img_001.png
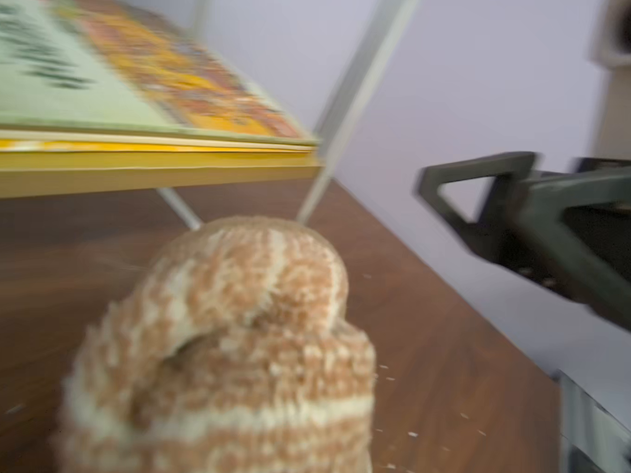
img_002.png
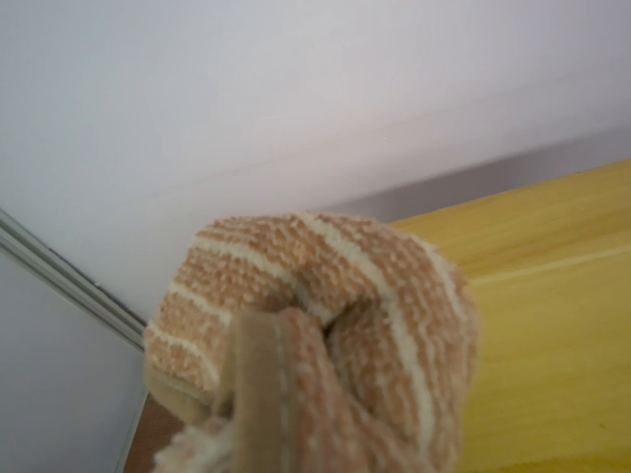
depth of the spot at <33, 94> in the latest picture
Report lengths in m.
In camera coordinates, the spot at <33, 94> in the latest picture has a depth of 0.335 m.
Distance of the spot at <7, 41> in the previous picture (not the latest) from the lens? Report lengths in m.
The spot at <7, 41> in the previous picture (not the latest) has a depth from the camera of 0.138 m.
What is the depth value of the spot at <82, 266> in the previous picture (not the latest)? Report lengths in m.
The range from the camera to the spot at <82, 266> in the previous picture (not the latest) is 0.260 m.
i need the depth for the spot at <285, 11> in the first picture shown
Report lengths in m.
Relative to the camera, the spot at <285, 11> in the first picture shown sits at a depth of 0.565 m.
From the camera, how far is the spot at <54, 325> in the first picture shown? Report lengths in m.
The spot at <54, 325> in the first picture shown sits 0.221 m from the camera.
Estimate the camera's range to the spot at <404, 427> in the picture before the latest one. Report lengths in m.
The distance from the camera to the spot at <404, 427> in the picture before the latest one is 0.309 m.
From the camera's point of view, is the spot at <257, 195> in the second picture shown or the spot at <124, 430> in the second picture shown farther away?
Of the spot at <124, 430> in the second picture shown and the spot at <257, 195> in the second picture shown, the one with the larger depth is the spot at <124, 430> in the second picture shown.
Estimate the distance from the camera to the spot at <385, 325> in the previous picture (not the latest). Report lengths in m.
The scene depth at the spot at <385, 325> in the previous picture (not the latest) is 0.406 m.
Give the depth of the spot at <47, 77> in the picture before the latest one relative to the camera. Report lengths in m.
The camera is separated from the spot at <47, 77> in the picture before the latest one by 0.134 m.
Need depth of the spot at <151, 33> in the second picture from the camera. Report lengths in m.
The camera is separated from the spot at <151, 33> in the second picture by 0.300 m.
